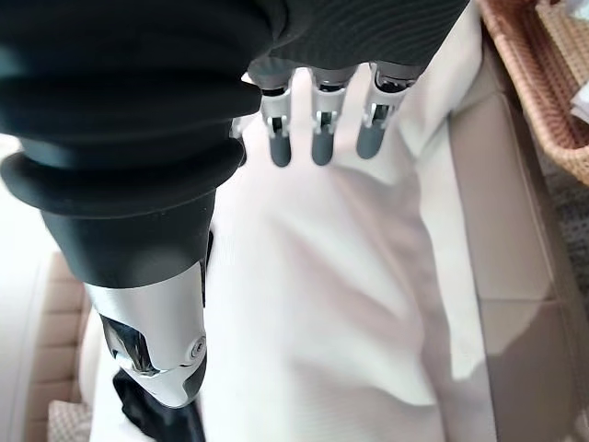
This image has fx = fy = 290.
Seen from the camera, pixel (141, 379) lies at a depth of 3.1 inches.
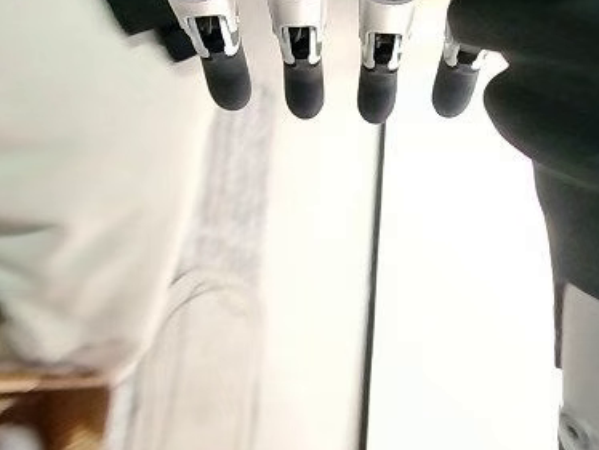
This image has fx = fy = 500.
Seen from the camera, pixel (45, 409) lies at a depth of 25.2 inches.
